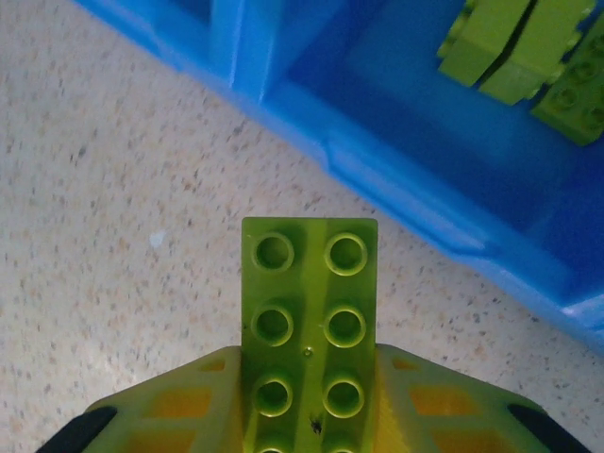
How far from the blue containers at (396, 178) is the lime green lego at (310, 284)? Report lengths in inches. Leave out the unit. 2.6
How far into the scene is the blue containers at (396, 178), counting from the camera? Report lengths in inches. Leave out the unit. 5.2
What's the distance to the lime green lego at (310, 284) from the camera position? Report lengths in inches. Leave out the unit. 3.3
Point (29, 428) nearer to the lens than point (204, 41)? no
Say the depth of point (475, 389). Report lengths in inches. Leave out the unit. 2.7
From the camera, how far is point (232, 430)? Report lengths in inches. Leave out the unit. 2.5
